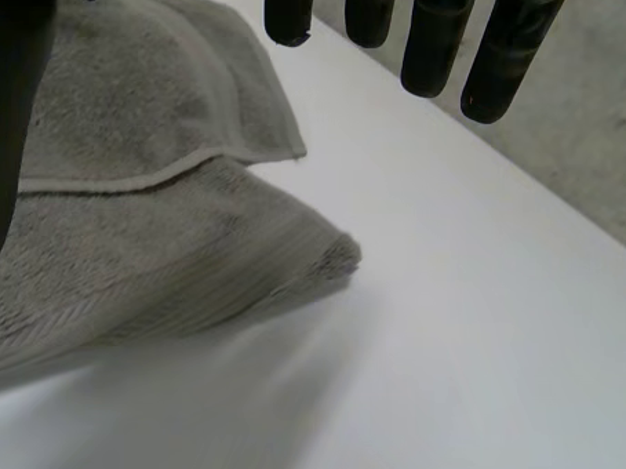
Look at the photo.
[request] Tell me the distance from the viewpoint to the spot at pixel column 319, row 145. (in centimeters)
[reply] Around 45.1 centimeters
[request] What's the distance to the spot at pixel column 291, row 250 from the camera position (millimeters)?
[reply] Around 308 millimeters
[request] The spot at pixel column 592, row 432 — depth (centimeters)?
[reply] Around 35.5 centimeters
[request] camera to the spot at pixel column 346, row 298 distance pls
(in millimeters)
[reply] Around 320 millimeters
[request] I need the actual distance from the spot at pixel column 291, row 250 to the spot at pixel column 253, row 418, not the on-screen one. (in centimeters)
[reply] Around 10.6 centimeters
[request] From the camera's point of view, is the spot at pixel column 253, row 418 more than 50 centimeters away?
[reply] No
